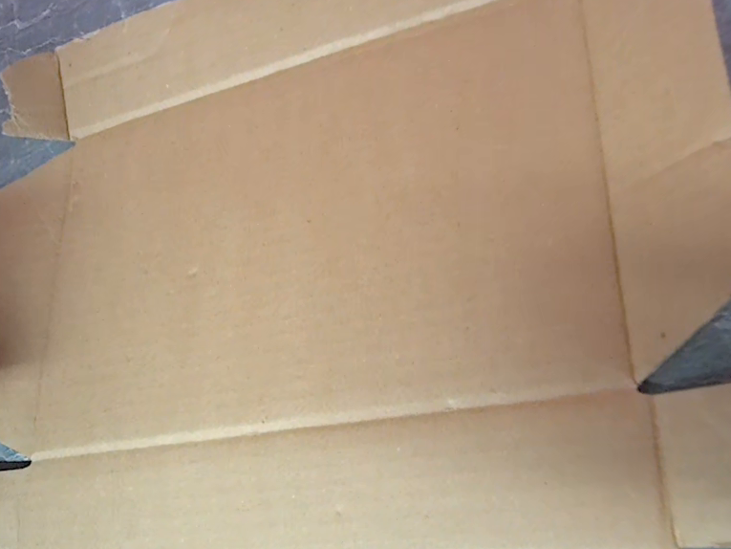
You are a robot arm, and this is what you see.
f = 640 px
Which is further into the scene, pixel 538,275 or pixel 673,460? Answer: Pixel 538,275.
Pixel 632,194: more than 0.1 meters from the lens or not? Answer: Yes.
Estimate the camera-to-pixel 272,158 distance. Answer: 0.305 meters.
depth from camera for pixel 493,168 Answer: 0.254 meters.
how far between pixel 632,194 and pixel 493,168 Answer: 0.054 meters.
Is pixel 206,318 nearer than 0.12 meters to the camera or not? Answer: No.
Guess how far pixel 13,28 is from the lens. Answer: 0.432 meters.
